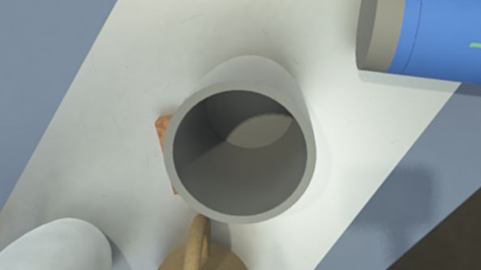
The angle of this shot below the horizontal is 71 degrees.
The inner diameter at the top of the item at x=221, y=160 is 7 cm.
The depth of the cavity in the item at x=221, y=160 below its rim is 10 cm.
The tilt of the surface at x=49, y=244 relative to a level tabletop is 86 degrees.
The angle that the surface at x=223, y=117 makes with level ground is 0 degrees.
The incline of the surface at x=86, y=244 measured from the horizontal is 81 degrees.
